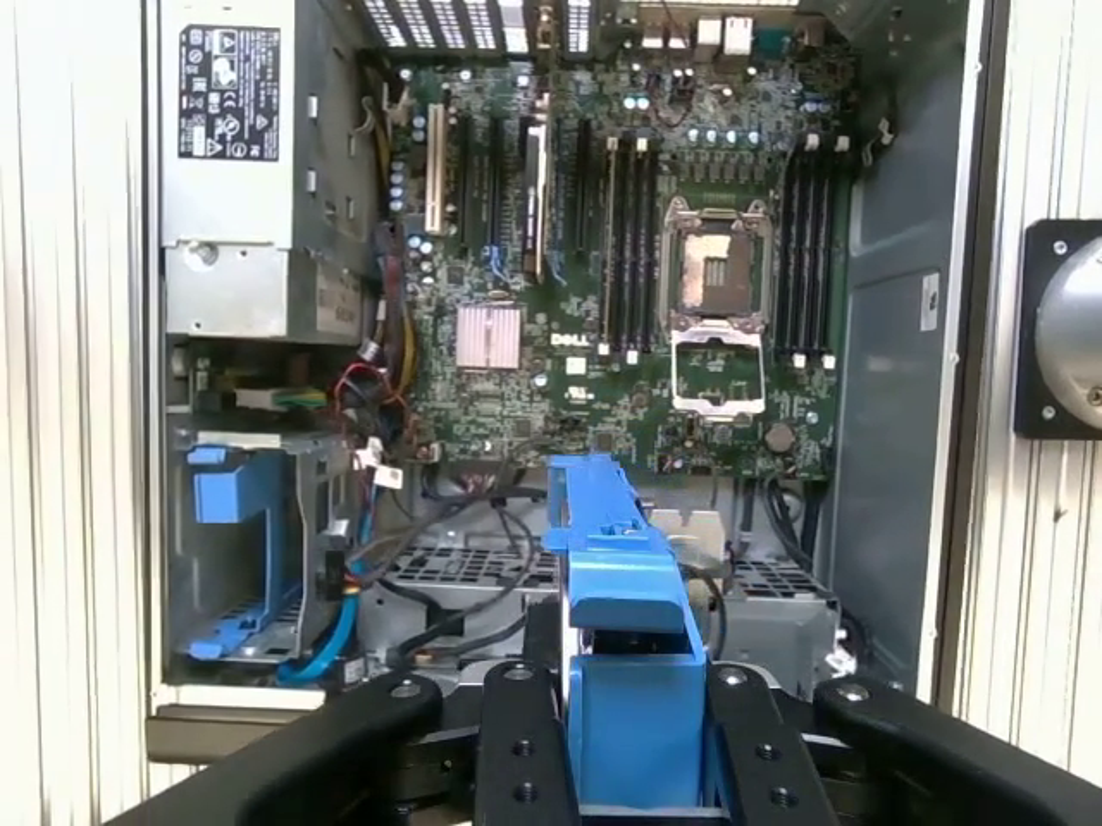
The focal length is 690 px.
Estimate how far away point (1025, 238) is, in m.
0.50
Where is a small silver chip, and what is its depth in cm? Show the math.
Position in the image: (488, 327)
Edges: (489, 305), (489, 369)
Apparent span = 369 - 305 = 64 px
Physical span ≈ 4.5 cm
Depth = focal length × physical span / apparent span = 690 × 4.5 / 64 = 48.5 cm
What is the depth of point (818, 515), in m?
0.51
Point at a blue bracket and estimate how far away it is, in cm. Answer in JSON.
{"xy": [637, 701], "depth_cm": 10.9}
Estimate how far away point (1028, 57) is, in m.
0.49
